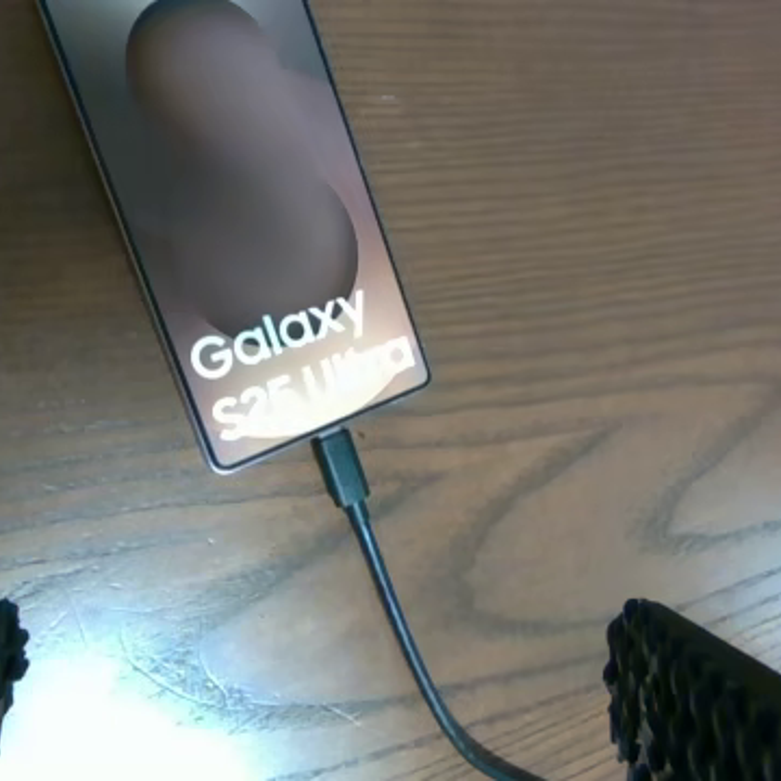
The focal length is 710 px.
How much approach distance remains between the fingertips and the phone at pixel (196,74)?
It's 15.0 centimeters.
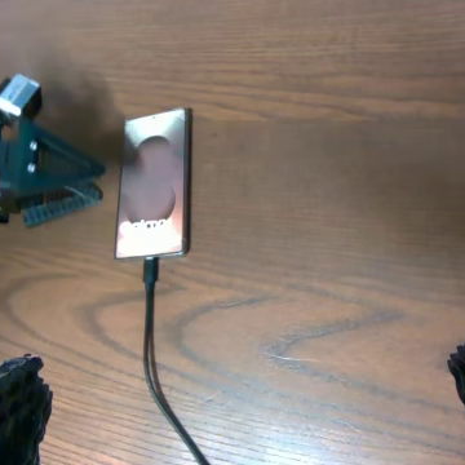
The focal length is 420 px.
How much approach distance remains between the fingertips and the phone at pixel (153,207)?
It's 32.4 centimeters.
